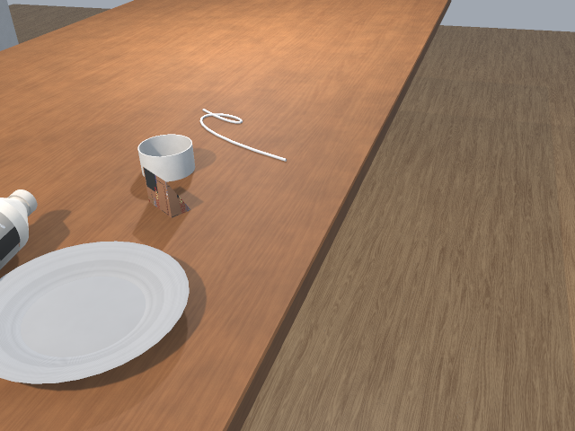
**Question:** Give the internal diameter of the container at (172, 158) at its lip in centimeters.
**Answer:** 7.0 cm.

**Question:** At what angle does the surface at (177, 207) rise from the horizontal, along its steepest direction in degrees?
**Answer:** 90 deg.

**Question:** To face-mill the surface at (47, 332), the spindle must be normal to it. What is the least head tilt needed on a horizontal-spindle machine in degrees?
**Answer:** 90 deg.

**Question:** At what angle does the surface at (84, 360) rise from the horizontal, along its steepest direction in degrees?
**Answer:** 21 deg.

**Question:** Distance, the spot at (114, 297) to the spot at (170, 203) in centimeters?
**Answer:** 15.5 cm.

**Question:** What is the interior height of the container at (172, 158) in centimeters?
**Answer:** 3.3 cm.

